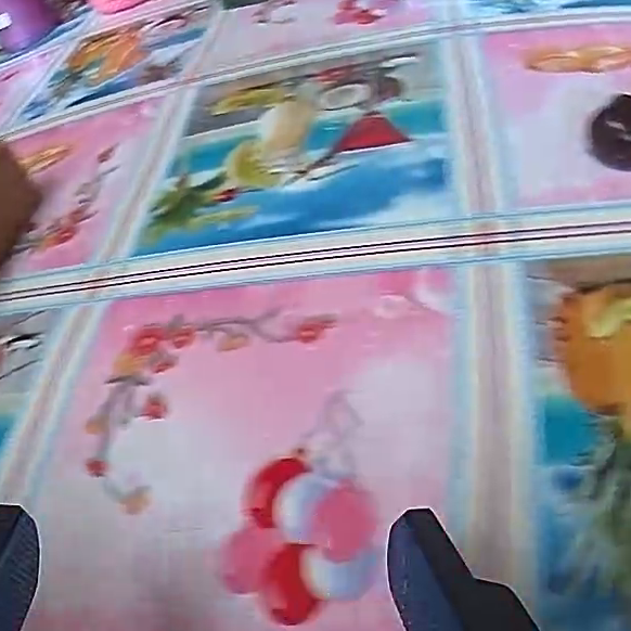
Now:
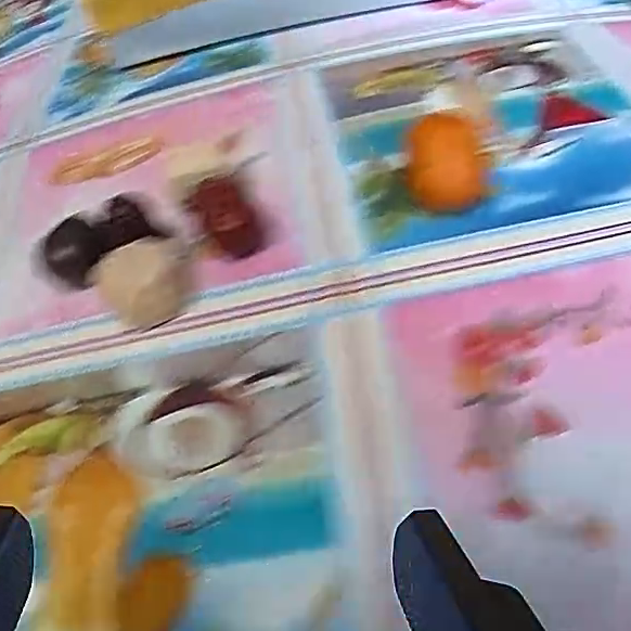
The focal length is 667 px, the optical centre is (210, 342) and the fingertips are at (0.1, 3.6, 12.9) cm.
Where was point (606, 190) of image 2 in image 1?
out of view
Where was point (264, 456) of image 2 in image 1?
out of view
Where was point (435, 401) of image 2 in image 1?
out of view
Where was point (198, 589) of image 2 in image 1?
out of view
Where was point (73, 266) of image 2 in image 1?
[629, 144]
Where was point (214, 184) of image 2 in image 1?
out of view
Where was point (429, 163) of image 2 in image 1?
out of view
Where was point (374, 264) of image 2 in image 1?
out of view
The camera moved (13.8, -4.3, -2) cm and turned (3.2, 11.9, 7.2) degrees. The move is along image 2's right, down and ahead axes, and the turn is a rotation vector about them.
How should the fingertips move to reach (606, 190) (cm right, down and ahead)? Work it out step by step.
Match in image 1: out of view, so can't triangulate
Depth by eye ≈ 18.9 cm
Right of the camera ≈ 13.2 cm
Down from the camera ≈ -5.1 cm
Offset = (right, down, depth) - fingertips = (13.2, -5.1, 18.9) - (0.1, 3.6, 12.9) = (13.1, -8.7, 6.0) cm
Is that point where the fingertips would close? no
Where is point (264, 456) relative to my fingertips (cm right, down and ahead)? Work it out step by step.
Match in image 1: out of view, so can't triangulate
Depth by eye ≈ 17.0 cm
Right of the camera = (x - centre x) × depth / focal length = (264 - 210) × 17.0 / 667 = 1.4 cm
Down from the camera = (y - centre y) × depth / focal length = (456 - 342) × 17.0 / 667 = 2.9 cm
Offset = (right, down, depth) - fingertips = (1.4, 2.9, 17.0) - (0.1, 3.6, 12.9) = (1.3, -0.7, 4.1) cm
Is that point where the fingertips would close? no
